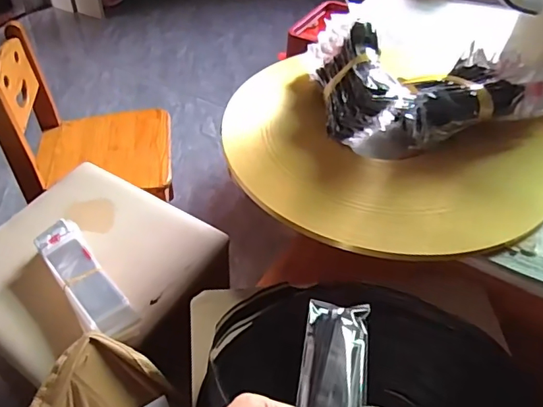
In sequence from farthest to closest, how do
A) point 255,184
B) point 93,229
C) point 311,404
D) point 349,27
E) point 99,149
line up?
point 99,149 > point 93,229 > point 349,27 > point 255,184 > point 311,404

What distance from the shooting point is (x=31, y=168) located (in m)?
0.88

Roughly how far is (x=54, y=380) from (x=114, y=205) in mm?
372

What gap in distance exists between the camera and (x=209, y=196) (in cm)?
129.4

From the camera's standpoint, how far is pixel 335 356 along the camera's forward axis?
0.39 metres

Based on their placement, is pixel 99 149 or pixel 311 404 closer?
pixel 311 404

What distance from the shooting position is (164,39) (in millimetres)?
1970

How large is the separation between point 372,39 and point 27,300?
1.909 feet

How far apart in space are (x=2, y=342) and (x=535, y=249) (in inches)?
24.85

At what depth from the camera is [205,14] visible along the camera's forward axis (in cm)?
212.8

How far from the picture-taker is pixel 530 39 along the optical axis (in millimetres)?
698

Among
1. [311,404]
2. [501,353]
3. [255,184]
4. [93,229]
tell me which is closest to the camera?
[311,404]

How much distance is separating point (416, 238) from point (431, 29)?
45.0 centimetres

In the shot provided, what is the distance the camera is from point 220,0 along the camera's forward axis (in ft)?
7.18

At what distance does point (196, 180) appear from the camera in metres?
1.34

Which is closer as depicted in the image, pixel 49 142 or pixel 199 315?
pixel 199 315

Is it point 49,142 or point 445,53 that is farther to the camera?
point 49,142

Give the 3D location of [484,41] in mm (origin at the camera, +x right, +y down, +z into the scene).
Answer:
(314, -244, 773)

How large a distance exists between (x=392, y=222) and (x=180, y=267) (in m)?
0.34

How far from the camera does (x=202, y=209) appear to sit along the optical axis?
1263mm

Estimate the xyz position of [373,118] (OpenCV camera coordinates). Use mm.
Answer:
(115, -99, 580)

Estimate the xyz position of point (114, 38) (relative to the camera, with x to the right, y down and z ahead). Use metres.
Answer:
(-0.675, -0.712, 1.967)

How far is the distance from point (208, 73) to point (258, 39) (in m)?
0.27
